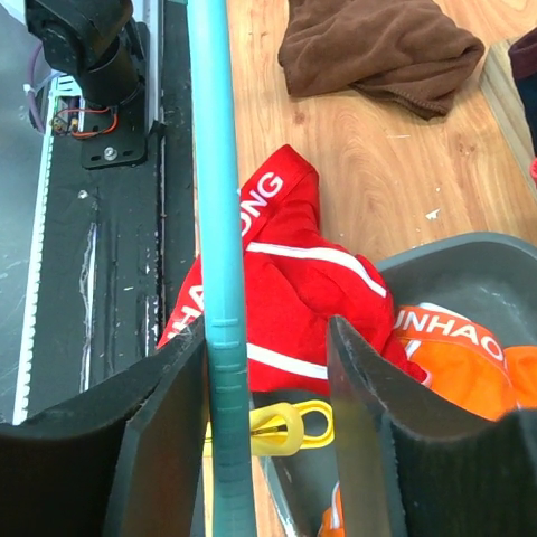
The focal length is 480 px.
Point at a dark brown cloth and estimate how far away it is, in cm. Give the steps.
Location: (383, 47)
Edge pixels: (285, 36), (475, 67)
Size in pixels = √((475 - 285)² + (67 - 36)²) = 193 px
True size ≈ 20.3 cm
Depth = focal length · true size / size in pixels = 480 · 20.3 / 193 = 50.5 cm
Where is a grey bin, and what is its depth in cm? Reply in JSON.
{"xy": [484, 274], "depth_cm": 40.2}
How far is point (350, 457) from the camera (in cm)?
8.9
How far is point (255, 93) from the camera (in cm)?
52.8
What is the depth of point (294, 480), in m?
0.354
